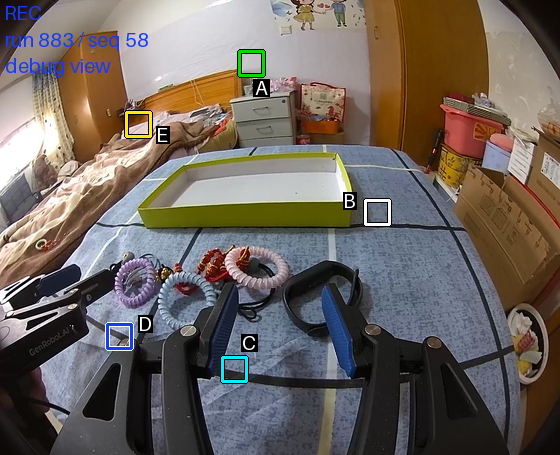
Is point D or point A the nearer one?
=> point D
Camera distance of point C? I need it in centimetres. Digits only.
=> 12.6
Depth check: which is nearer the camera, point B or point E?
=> point B
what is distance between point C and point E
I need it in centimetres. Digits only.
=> 231.3
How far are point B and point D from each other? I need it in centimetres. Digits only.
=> 30.7
